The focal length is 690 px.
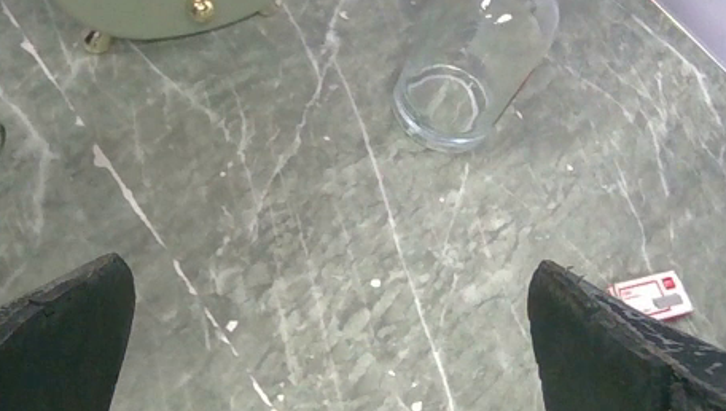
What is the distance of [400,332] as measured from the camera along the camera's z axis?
0.51 m

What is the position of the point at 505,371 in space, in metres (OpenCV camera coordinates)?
(0.106, 0.124, 0.517)

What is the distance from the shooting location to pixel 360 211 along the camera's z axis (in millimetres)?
550

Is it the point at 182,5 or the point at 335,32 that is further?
the point at 335,32

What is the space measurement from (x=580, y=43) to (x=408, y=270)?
0.33 m

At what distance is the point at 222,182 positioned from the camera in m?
0.53

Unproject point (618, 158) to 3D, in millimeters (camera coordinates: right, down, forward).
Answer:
(239, -44, 643)

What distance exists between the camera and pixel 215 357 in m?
0.47

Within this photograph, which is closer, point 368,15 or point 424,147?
point 424,147

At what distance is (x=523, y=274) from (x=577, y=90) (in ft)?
0.72

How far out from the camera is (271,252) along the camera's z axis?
1.693ft

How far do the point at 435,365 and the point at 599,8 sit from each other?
1.475 ft

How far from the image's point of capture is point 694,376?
0.277ft

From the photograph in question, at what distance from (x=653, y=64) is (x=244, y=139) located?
1.448ft

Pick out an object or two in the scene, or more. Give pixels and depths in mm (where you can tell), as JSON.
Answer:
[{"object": "clear bottle", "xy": [487, 39]}, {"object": "box", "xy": [653, 292], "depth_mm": 564}]

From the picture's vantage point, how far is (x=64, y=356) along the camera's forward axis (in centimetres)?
11.1

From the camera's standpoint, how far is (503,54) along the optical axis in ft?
1.63

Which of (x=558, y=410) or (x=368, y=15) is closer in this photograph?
(x=558, y=410)
